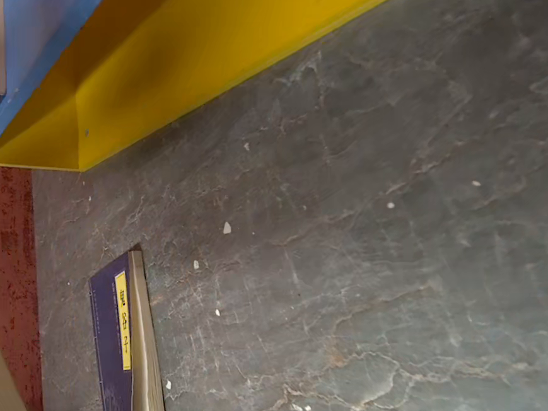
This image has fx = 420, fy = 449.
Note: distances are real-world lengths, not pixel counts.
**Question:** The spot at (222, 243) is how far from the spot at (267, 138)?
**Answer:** 8.2 cm

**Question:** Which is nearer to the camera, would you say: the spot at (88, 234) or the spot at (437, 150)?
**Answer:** the spot at (437, 150)

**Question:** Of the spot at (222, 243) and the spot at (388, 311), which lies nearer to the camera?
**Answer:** the spot at (388, 311)

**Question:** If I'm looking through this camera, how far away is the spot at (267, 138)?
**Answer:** 30.4 cm

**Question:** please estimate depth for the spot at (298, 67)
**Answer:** 28.9 cm

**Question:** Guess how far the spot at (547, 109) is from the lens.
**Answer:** 20.6 cm

